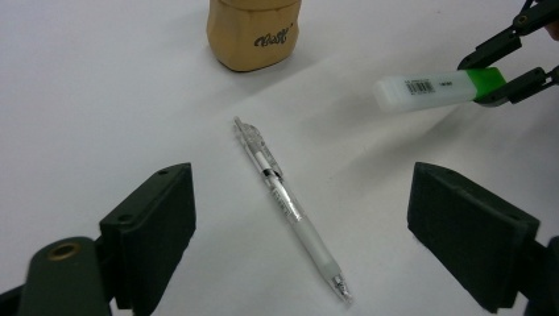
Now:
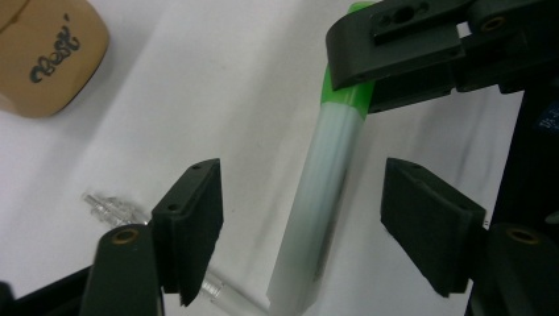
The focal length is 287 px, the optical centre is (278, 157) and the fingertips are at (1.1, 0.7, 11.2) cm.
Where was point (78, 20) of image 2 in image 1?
[292, 30]
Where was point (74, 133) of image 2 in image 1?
[244, 87]
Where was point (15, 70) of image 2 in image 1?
[255, 31]
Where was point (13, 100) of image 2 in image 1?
[236, 48]
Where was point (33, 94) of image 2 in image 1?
[248, 51]
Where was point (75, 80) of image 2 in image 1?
[266, 60]
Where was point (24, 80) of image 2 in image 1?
[251, 40]
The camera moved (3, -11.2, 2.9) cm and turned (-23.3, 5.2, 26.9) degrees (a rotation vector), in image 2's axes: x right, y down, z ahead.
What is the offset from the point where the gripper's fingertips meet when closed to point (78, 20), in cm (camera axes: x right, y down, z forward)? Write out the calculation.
In image 1: (292, 30)
Lens distortion: small
With the camera's turn undone = (292, 30) rotated by (23.3, -5.2, -26.9) degrees = (153, -132)
Shift in y = -132 - 20 = -152 px
Pixels from centre = -132 - 157 = -289 px
Depth = (focal length * move down - pixels from centre * move ahead) / shift = (287 * (-11.2) - (-289) * 2.9) / (-152) = (-3214.4 - (-838.1)) / (-152) = -2376.3 / (-152) = 15.6 cm
Right of the camera ~ -11.0 cm
Down from the camera ~ -7.6 cm
From the fingertips = (right, down, depth) - fingertips = (-11.0, -7.6, 15.6) - (1.1, 0.7, 11.2) = (-12.1, -8.3, 4.4) cm
Would closing now pinch that exact spot? no
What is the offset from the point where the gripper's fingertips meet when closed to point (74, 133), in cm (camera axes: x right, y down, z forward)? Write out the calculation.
In image 1: (244, 87)
Lens distortion: small
With the camera's turn undone = (244, 87) rotated by (23.3, -5.2, -26.9) degrees = (143, -20)
Shift in y = -20 - 133 = -153 px
Pixels from centre = -20 - 157 = -177 px
Depth = (focal length * move down - pixels from centre * move ahead) / shift = (287 * (-11.2) - (-177) * 2.9) / (-153) = (-3214.4 - (-513.3)) / (-153) = -2701.1 / (-153) = 17.7 cm
Right of the camera ~ -12.8 cm
Down from the camera ~ -1.5 cm
From the fingertips = (right, down, depth) - fingertips = (-12.8, -1.5, 17.7) - (1.1, 0.7, 11.2) = (-13.9, -2.2, 6.5) cm
Would closing now pinch that exact spot? no
